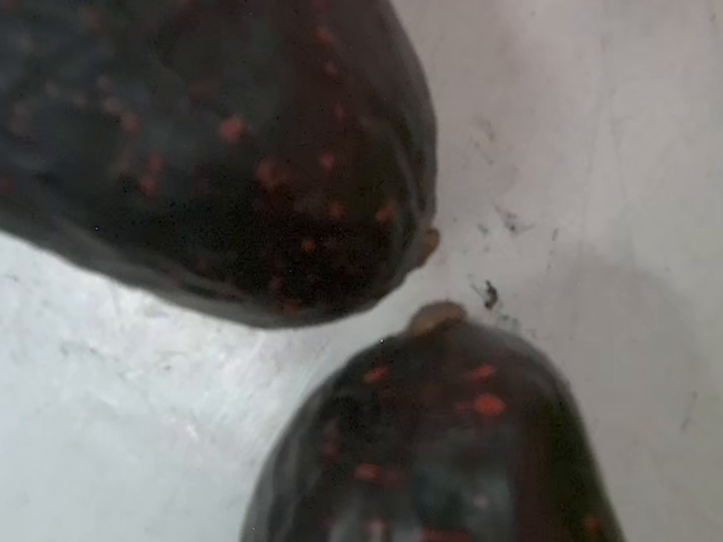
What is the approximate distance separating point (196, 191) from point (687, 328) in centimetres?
7.9

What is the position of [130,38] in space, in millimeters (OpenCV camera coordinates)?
(-19, -19, 60)

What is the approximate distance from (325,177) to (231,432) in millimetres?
62

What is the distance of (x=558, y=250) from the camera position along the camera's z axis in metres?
0.104

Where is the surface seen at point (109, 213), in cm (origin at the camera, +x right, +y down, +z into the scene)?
(-2.3, -0.5, 6.6)

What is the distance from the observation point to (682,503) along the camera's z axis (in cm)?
10.5

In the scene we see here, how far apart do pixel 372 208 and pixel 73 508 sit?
0.084 m

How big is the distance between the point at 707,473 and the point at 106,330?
4.05 inches

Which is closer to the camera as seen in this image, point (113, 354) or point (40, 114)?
point (40, 114)

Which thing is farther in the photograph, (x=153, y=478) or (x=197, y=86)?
(x=153, y=478)

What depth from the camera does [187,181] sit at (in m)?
0.065

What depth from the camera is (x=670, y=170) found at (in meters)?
0.100

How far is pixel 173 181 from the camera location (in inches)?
2.54

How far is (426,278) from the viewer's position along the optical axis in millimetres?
108

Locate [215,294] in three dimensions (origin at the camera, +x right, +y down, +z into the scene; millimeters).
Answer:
(-15, 2, 74)

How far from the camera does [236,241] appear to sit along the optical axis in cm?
6.9

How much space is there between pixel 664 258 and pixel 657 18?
3.5cm

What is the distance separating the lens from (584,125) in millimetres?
101

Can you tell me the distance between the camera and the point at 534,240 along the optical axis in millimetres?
104

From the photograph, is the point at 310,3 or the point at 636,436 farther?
the point at 636,436

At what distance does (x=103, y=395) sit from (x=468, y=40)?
8.2cm
